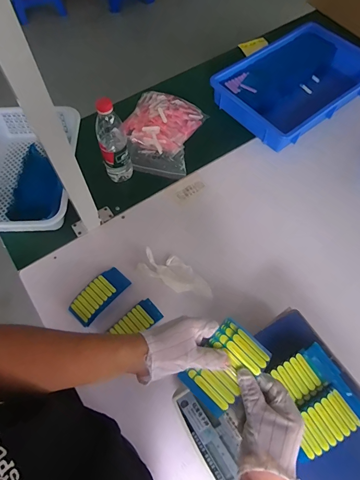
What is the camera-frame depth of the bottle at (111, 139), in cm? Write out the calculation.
Opposite edges: (99, 98), (124, 181)
Actual size parallel to the image plane ≈ 20.3 cm
Size in pixels = √((124 − 99)² + (181 − 98)²) = 87 px
Focal length ≈ 320 px
Distance from the camera = focal length × actual size ÷ size in pixels = 320 × 20.3 ÷ 87 = 74.7 cm
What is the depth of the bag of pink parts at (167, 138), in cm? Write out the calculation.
Opposite edges: (174, 95), (145, 172)
Actual size parallel to the image plane ≈ 22.6 cm
Size in pixels = √((174 − 145)² + (172 − 95)²) = 82 px
Distance from the camera = focal length × actual size ÷ size in pixels = 320 × 22.6 ÷ 82 = 88.2 cm
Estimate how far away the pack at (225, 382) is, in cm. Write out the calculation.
Opposite edges: (252, 336), (196, 397)
Actual size parallel to the image plane ≈ 10.4 cm
Size in pixels = √((252 − 196)² + (397 − 336)²) = 83 px
Distance from the camera = focal length × actual size ÷ size in pixels = 320 × 10.4 ÷ 83 = 40.1 cm
